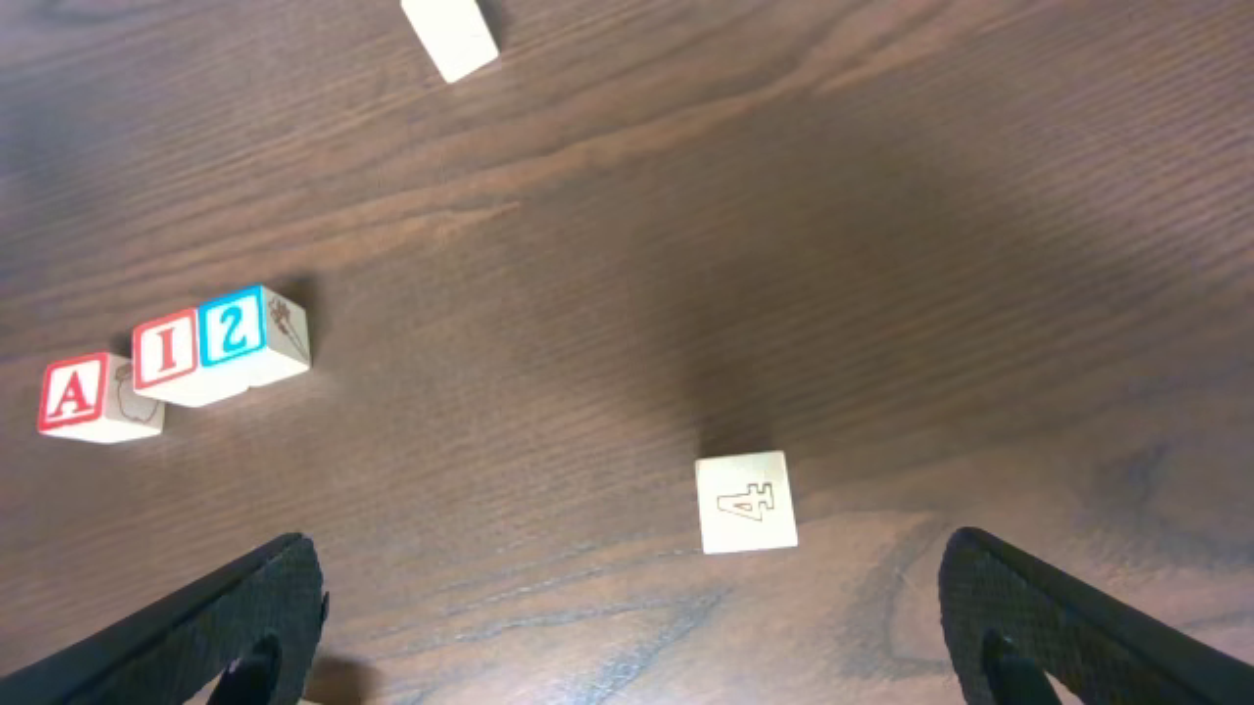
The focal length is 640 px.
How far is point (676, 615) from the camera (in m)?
0.226
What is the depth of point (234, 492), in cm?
26.8
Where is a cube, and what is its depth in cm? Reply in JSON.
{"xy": [177, 380], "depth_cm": 25.4}
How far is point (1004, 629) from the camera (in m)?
0.075
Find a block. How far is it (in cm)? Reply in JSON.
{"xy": [93, 410], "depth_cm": 25.5}
